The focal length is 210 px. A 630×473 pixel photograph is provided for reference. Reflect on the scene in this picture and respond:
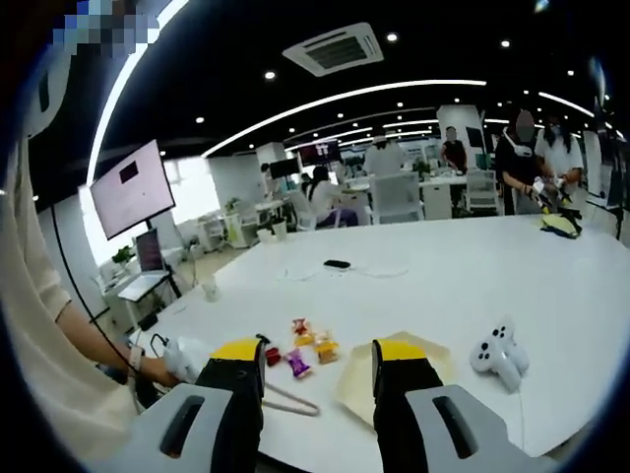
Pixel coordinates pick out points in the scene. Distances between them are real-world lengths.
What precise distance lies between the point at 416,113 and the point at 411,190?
15.737 feet

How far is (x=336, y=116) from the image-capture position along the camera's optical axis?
4949 millimetres

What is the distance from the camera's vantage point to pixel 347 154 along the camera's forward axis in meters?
5.003

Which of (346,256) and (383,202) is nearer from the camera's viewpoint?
(346,256)

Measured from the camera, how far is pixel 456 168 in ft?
10.128

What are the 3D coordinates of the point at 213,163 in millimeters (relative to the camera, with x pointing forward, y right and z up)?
(5110, -3049, 2342)

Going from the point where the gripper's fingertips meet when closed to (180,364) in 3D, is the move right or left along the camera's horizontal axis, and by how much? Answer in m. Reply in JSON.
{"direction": "left", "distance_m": 0.203}

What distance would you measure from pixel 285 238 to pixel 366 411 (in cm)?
118.8

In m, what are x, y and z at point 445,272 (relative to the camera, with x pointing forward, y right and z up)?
(0.578, 0.405, -0.090)

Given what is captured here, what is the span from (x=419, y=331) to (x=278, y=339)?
342mm

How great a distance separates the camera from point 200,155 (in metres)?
4.727

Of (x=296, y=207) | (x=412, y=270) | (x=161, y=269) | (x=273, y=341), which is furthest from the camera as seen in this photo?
(x=296, y=207)

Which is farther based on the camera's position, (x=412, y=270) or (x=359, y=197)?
(x=359, y=197)

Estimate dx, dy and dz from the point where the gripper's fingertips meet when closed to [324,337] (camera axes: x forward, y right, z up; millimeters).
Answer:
(280, 0, -140)

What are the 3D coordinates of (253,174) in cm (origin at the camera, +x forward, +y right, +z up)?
(617.2, -209.9, 222.5)

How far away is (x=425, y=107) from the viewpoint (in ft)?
14.158

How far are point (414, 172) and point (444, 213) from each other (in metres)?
1.310

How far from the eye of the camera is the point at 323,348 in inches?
15.25

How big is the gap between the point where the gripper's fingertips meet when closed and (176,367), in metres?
0.245

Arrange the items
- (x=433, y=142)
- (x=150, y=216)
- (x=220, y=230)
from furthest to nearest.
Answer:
(x=433, y=142)
(x=220, y=230)
(x=150, y=216)

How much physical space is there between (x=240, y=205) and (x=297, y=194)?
7.269ft

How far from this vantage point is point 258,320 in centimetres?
57.6

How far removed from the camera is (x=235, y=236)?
413.0cm

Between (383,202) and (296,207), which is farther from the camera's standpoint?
(296,207)

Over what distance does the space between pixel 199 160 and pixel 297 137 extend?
293.8 centimetres

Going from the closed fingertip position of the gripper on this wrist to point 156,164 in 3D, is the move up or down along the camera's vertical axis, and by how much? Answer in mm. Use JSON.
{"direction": "up", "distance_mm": 422}

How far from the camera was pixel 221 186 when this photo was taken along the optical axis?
5.371m
